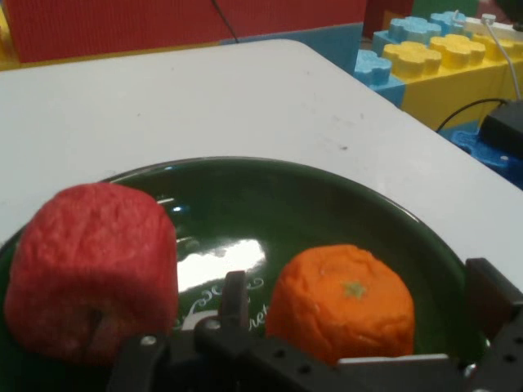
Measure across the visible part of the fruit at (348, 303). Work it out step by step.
Actual size ≈ 5.8 cm
Edges: (270, 303), (413, 303)
Apparent size = 413 − 270 = 143 px
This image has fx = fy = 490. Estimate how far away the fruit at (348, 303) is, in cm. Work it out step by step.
Distance = focal length × actual size ÷ apparent size = 490 × 5.8 ÷ 143 = 19.9 cm
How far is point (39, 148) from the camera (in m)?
0.360
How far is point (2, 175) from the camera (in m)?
0.331
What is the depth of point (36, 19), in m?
0.681
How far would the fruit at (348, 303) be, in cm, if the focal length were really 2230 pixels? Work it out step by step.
Distance = focal length × actual size ÷ apparent size = 2230 × 5.8 ÷ 143 = 90.4 cm
